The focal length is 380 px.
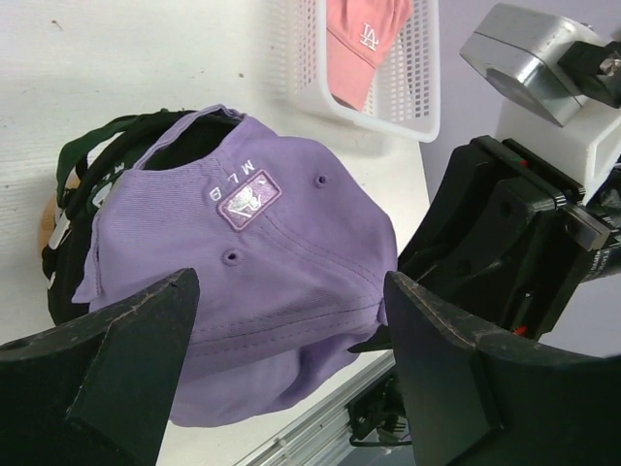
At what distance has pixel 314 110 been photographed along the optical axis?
53.0 cm

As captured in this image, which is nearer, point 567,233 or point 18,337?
point 567,233

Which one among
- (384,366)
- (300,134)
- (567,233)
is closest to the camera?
(567,233)

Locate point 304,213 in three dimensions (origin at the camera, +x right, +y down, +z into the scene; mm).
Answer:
(0, -12, 191)

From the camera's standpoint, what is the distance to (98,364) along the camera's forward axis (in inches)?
3.10

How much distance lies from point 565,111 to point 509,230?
53 mm

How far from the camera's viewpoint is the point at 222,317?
168 mm

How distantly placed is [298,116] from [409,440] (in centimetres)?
61.7

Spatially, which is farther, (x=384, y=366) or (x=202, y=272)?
(x=384, y=366)

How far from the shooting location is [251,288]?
173 mm

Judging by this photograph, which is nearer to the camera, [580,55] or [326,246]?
[580,55]

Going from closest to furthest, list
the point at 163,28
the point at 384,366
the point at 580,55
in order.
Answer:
the point at 580,55 → the point at 163,28 → the point at 384,366

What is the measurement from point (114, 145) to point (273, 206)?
0.346 ft

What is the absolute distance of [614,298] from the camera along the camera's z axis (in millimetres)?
634

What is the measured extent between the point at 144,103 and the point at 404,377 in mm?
413

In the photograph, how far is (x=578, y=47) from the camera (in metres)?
0.135

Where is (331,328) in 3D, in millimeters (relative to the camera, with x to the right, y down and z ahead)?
(13, 42, 174)

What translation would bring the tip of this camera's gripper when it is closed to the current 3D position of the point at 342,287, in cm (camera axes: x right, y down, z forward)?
(2.3, 0.7, 2.6)

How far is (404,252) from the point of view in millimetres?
212

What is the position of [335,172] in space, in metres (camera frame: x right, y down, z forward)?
(0.017, -0.034, 0.201)

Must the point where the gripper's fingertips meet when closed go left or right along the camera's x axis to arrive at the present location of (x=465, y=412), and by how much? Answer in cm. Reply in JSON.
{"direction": "right", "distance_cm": 3.7}

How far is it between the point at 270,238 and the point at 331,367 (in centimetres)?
7.7

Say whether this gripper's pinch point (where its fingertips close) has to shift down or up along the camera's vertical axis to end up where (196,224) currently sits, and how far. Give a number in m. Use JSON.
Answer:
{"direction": "up", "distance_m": 0.022}

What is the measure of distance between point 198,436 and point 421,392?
432 millimetres

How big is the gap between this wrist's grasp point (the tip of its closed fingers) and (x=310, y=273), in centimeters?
2.8

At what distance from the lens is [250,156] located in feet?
0.639

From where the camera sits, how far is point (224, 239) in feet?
0.589
